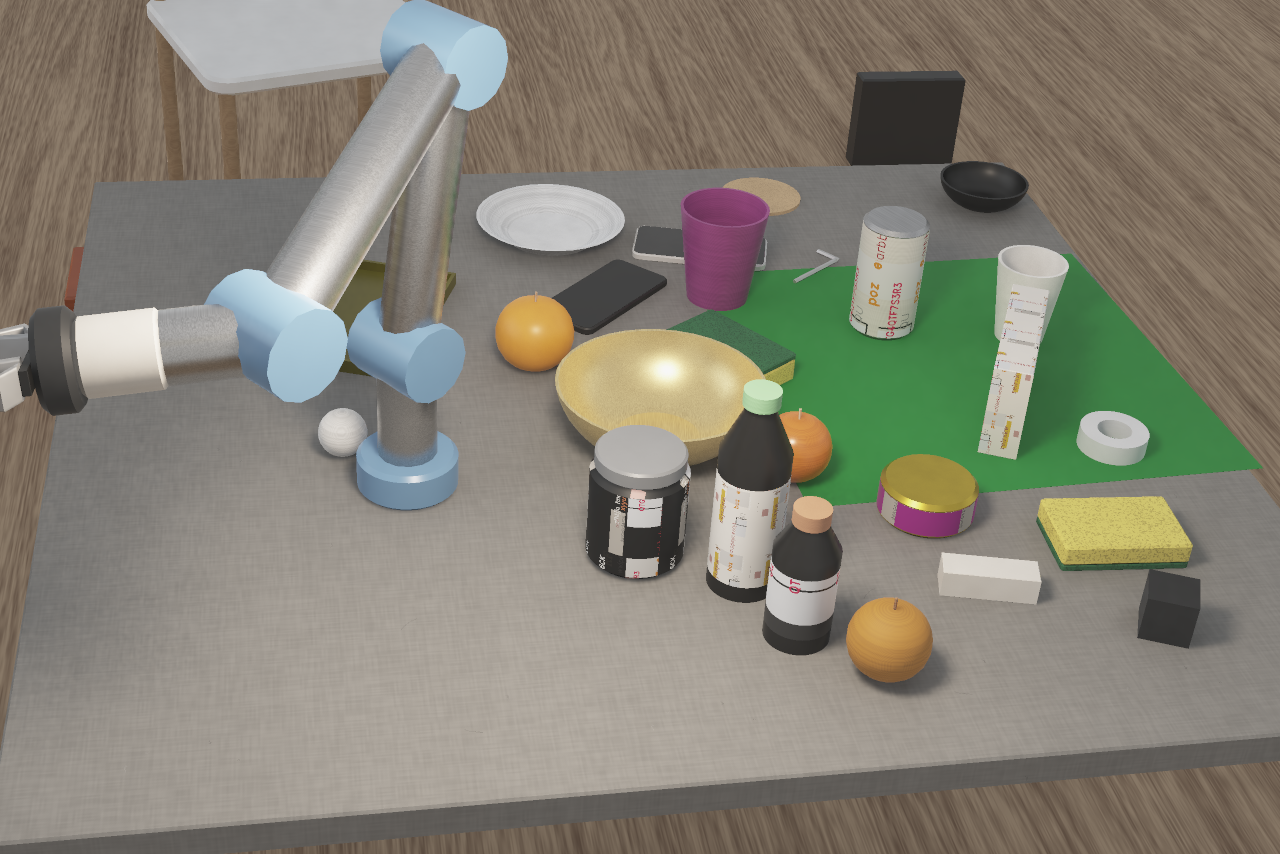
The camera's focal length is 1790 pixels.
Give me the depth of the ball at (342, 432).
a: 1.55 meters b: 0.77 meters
a
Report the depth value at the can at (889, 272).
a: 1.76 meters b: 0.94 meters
a
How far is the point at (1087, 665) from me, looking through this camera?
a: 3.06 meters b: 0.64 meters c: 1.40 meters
c
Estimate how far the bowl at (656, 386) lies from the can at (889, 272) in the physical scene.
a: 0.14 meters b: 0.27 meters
b
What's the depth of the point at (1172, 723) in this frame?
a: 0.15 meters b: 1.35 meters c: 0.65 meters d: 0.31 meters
b
